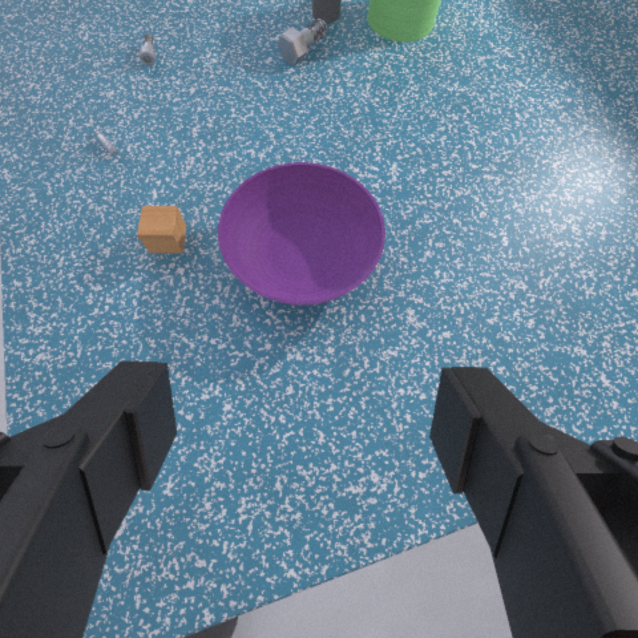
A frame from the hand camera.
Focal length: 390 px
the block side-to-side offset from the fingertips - Left 0.13 meters.
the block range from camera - 0.36 meters.
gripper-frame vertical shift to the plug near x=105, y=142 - Up 0.07 meters.
